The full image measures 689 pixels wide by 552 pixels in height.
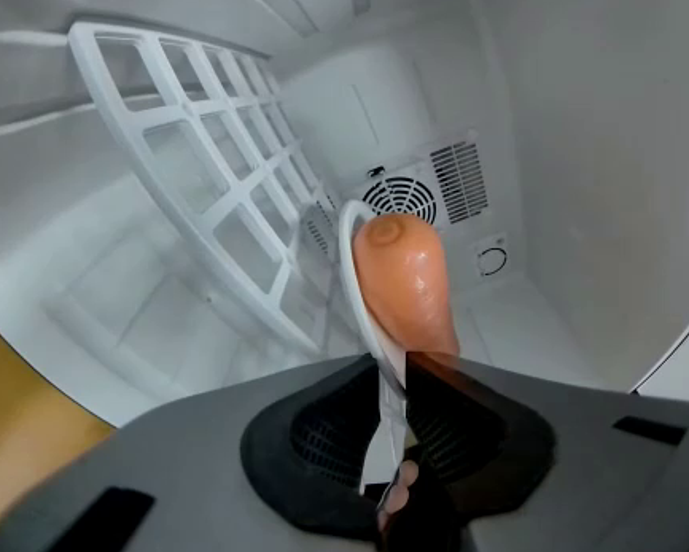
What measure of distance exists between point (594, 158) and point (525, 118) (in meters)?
0.074

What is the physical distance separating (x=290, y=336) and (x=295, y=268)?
0.100ft

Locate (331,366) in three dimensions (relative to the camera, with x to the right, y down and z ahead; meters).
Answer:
(-0.006, 0.038, 0.102)

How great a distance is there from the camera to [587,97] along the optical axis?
0.218ft

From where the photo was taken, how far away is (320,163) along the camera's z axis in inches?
8.30

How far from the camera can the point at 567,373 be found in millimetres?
186

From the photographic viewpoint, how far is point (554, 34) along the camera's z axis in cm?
5.8

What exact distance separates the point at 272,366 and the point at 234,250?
18.1 cm

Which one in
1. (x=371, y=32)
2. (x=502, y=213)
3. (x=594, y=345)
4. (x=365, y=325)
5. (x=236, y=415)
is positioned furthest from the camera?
(x=502, y=213)

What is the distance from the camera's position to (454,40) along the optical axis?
4.94 inches

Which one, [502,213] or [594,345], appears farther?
[502,213]

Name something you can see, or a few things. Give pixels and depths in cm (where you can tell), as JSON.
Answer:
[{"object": "rack", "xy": [225, 174], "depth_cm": 8.3}, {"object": "plate", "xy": [385, 428], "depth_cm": 26.1}, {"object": "sausage", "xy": [406, 283], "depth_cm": 10.7}, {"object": "fridge", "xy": [613, 116]}, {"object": "back vent", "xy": [406, 193], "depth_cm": 21.7}]

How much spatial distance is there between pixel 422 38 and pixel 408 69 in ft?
0.095

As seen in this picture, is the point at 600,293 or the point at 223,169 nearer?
the point at 223,169

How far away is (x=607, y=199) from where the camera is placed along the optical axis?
0.091 m

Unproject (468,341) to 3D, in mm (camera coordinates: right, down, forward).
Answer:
(154, 88, 280)

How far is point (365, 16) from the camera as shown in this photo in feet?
0.365

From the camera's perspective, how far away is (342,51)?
5.66 inches
